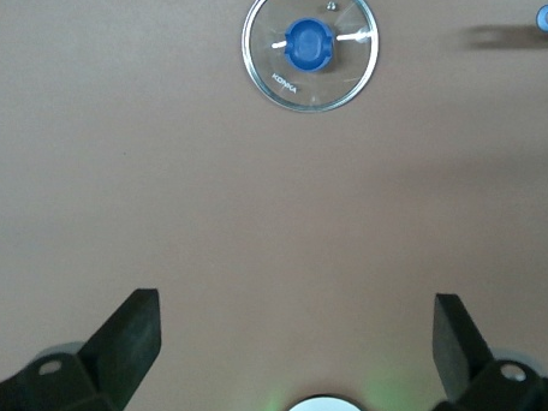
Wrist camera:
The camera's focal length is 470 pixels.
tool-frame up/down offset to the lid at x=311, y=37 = up by 15cm
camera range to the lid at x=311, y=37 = 54cm
